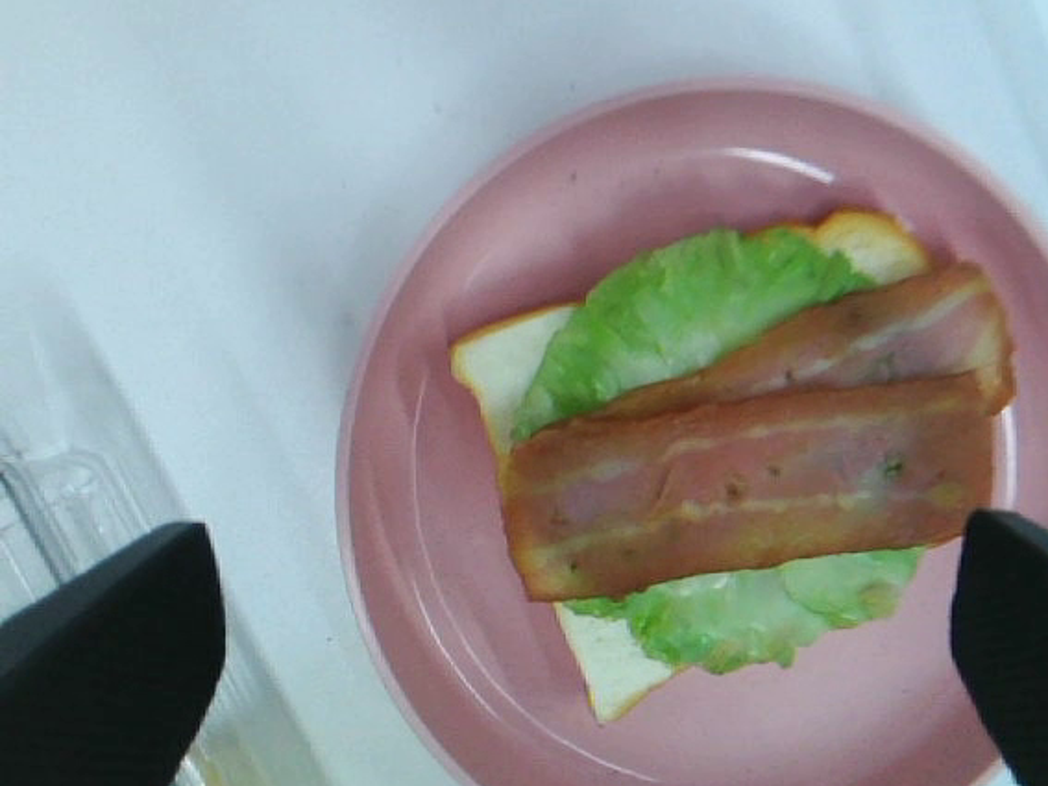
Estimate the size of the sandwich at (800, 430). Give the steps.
Actual size ≈ 13.9 cm
Edges: (505, 525), (1010, 363)
Size in the image = √((1010 − 505)² + (525 − 363)²) = 530 px
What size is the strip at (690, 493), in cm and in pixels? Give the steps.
Actual size ≈ 12.7 cm
Edges: (506, 519), (991, 453)
Size in the image = √((991 − 506)² + (519 − 453)²) = 489 px
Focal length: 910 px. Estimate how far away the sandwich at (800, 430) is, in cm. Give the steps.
Distance = focal length × actual size / size in the image = 910 × 13.9 / 530 = 23.9 cm
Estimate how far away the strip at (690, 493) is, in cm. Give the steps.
Distance = focal length × actual size / size in the image = 910 × 12.7 / 489 = 23.6 cm
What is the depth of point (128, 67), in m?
0.253
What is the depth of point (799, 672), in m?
0.267
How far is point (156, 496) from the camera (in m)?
0.256
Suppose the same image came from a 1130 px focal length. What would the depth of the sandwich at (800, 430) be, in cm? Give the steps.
Distance = focal length × actual size / size in the image = 1130 × 13.9 / 530 = 29.6 cm
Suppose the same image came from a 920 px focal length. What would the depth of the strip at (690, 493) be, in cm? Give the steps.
Distance = focal length × actual size / size in the image = 920 × 12.7 / 489 = 23.9 cm
